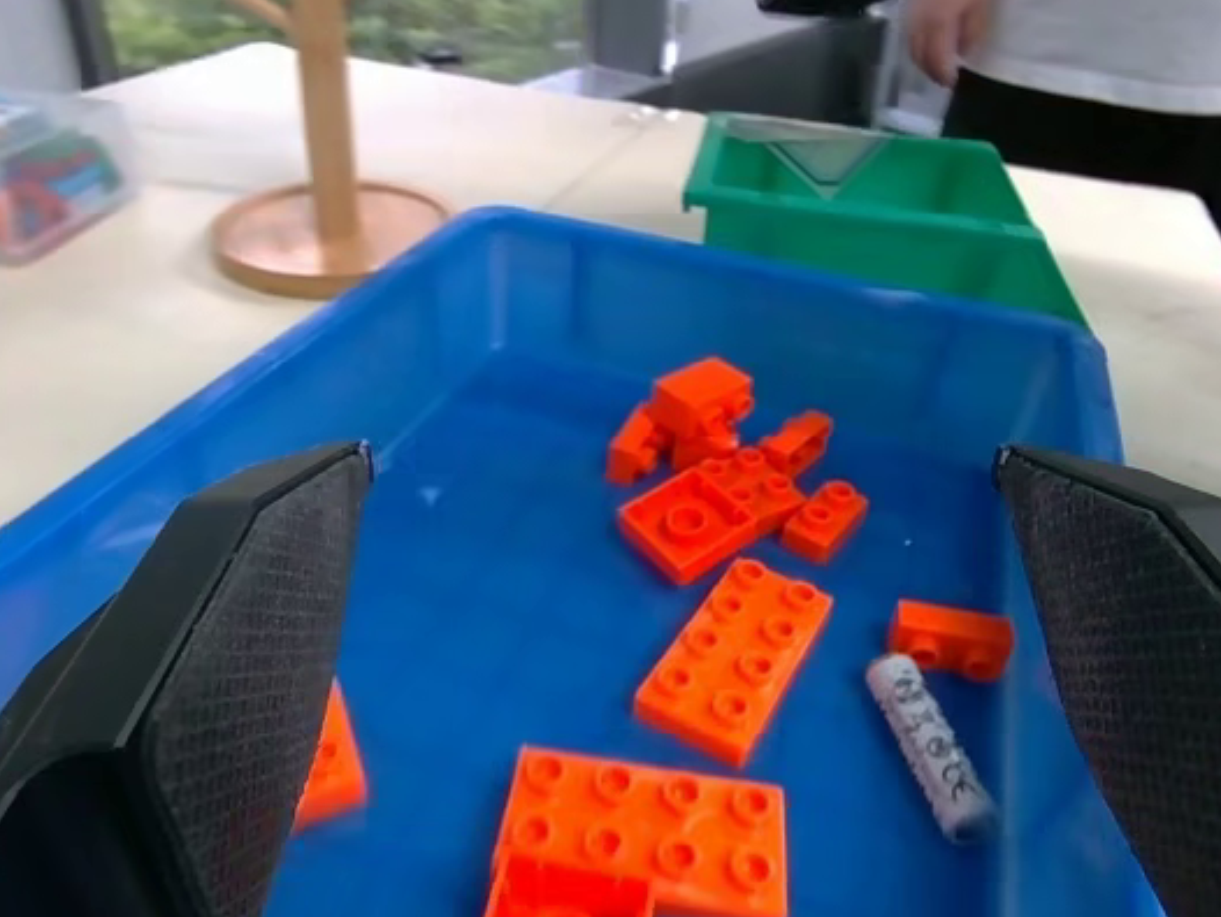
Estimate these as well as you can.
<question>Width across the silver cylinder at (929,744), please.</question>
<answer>0.014 metres</answer>
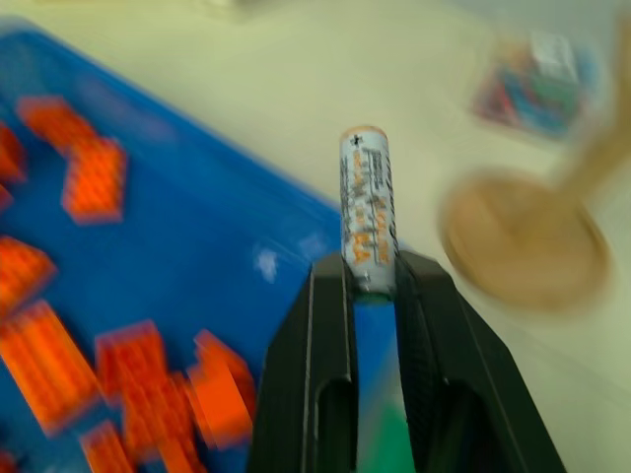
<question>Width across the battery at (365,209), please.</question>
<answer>0.014 metres</answer>
